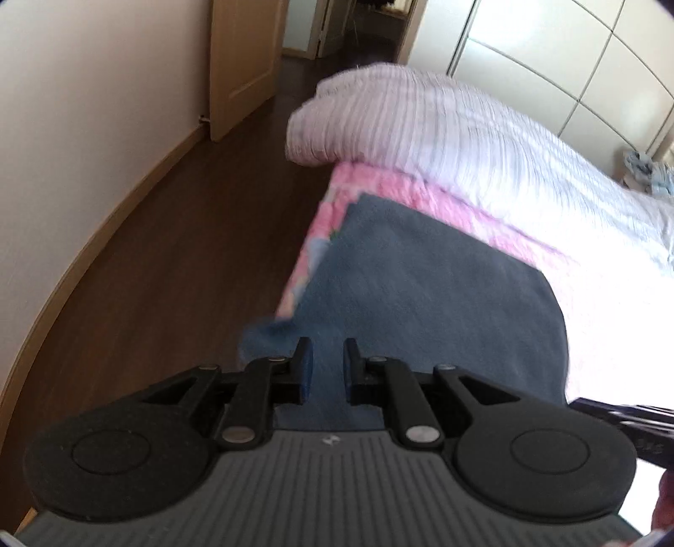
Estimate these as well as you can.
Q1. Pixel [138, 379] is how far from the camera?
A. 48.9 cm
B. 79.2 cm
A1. B

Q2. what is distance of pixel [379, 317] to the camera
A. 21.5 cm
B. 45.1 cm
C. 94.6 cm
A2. A

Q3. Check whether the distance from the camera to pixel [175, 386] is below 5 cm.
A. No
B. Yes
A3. A

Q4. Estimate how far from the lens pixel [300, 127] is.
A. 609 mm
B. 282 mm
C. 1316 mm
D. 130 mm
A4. A

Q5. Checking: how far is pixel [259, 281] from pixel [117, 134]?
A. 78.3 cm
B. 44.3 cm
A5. A

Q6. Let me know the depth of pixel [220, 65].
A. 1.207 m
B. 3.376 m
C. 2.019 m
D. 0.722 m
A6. A

